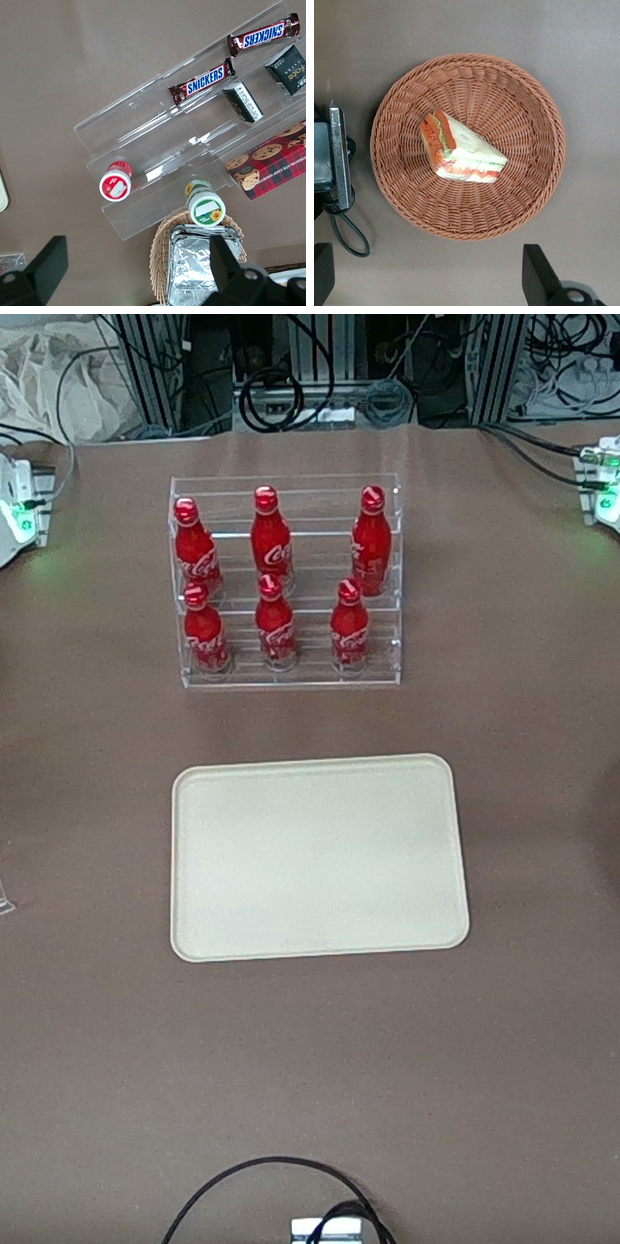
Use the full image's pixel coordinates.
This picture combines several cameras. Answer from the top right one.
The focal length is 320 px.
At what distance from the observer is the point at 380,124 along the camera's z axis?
469mm

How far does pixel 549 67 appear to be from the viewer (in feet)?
1.65

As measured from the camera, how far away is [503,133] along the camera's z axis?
0.51 metres

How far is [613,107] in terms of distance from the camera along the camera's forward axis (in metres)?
0.52

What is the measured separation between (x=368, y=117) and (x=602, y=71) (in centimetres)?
38.0

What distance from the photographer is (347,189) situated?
1.559ft

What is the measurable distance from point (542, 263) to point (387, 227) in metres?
0.49

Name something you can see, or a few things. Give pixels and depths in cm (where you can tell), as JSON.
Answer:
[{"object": "cable", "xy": [361, 235]}, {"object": "basket", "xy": [519, 90], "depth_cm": 48.0}, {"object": "sandwich", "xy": [465, 154], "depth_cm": 41.5}]

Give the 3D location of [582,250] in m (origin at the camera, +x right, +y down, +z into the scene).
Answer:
(0.210, 0.177, 0.599)

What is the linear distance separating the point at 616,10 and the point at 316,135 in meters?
0.48

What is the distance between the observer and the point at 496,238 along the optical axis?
0.59 meters

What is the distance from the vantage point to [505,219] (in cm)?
52.7

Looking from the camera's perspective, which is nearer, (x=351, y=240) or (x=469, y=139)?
(x=469, y=139)

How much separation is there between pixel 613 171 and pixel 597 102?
0.409ft

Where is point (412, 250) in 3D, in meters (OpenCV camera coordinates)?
(-0.100, 0.180, 0.596)

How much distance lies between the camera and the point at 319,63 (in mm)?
496

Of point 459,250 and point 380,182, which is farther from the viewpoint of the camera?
point 459,250

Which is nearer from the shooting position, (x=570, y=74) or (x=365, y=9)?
(x=365, y=9)
